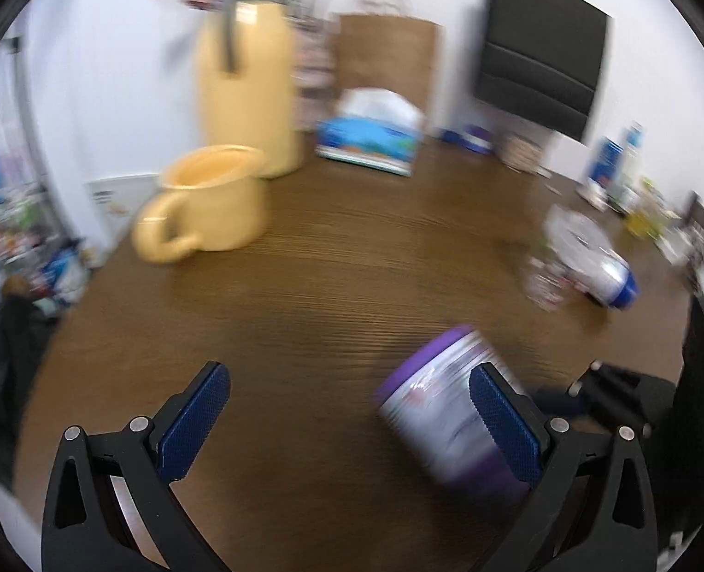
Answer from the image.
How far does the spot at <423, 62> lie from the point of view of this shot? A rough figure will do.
Roughly 0.40 m
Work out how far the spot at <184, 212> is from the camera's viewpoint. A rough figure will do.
Roughly 0.22 m
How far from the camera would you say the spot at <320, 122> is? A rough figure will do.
Roughly 0.51 m
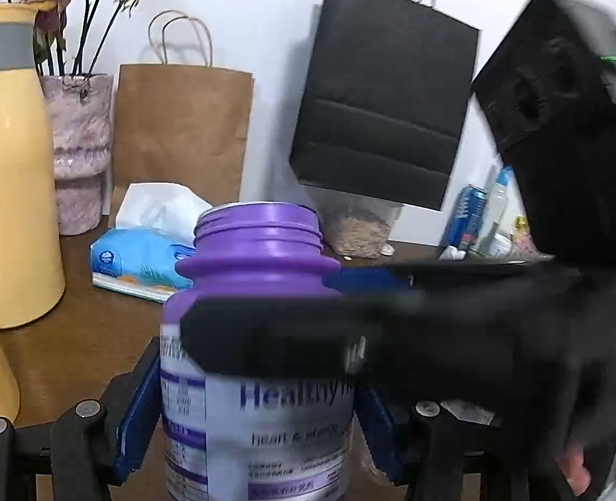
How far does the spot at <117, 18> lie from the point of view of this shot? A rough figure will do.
Roughly 0.36 m
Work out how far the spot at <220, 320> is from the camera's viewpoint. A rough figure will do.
Roughly 0.07 m
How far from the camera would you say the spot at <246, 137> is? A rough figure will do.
Roughly 0.49 m
